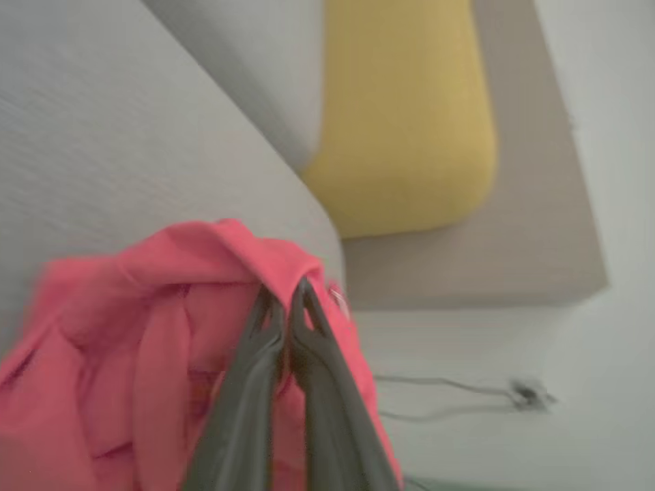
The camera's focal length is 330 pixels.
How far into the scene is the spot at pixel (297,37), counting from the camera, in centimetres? Around 67.4 centimetres
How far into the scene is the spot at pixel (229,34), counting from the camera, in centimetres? Around 44.0 centimetres
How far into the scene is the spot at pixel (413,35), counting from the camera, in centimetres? Around 77.8 centimetres
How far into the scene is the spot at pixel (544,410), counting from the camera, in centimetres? Around 86.0 centimetres
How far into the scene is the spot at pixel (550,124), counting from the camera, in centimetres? Around 92.9 centimetres
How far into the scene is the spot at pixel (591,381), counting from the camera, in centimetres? Around 83.8 centimetres
